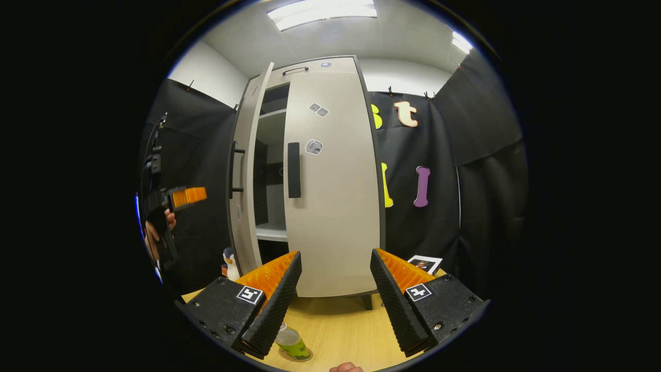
Operator: What's the depth to the surface at <320, 87>?
Robot: around 14.8 inches
Operator: At what distance from the camera does the surface at <365, 213> appear?
Robot: around 15.0 inches
Operator: Looking at this photo, is the surface at <433, 166> or the surface at <366, 174> farther from where the picture was taken?
Robot: the surface at <433, 166>
